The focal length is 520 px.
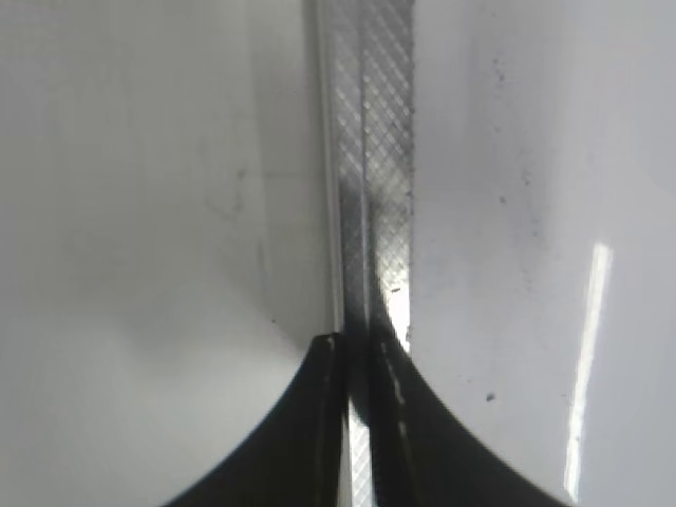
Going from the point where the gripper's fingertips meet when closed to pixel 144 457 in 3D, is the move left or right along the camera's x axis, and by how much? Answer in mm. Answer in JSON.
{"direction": "left", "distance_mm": 49}

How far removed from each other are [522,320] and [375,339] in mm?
37

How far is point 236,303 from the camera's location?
118 mm

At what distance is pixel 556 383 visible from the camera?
5.13 inches

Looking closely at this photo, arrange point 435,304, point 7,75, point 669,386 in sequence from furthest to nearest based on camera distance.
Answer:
1. point 669,386
2. point 435,304
3. point 7,75

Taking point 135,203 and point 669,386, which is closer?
point 135,203

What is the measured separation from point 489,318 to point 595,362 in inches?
1.32

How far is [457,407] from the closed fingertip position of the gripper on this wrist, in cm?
3.1

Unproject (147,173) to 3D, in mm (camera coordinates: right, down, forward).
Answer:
(-38, -12, 104)

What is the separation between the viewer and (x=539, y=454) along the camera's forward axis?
14.4 centimetres

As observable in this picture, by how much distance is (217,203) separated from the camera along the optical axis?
0.109 meters

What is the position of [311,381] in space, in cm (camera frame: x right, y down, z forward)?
(-0.5, 2.6, 9.4)

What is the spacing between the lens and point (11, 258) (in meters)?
0.107

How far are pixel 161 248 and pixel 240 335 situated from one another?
0.027 meters

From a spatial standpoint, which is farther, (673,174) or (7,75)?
(673,174)

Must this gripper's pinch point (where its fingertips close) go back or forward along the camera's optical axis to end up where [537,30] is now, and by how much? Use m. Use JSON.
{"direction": "back", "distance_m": 0.021}

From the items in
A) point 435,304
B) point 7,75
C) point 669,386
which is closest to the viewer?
point 7,75

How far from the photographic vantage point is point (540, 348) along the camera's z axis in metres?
0.126

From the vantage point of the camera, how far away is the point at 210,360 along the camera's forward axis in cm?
12.3

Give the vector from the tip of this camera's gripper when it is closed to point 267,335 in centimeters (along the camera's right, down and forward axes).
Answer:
(-1.9, -1.2, 0.3)

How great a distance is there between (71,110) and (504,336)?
104 millimetres

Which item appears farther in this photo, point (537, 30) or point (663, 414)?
point (663, 414)

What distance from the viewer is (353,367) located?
0.105m

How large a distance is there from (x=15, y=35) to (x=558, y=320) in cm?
12.4

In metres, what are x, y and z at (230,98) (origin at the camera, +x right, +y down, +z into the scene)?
(-0.020, -0.026, 0.098)

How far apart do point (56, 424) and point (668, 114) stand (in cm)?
15.6

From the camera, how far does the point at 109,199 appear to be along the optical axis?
0.105 metres
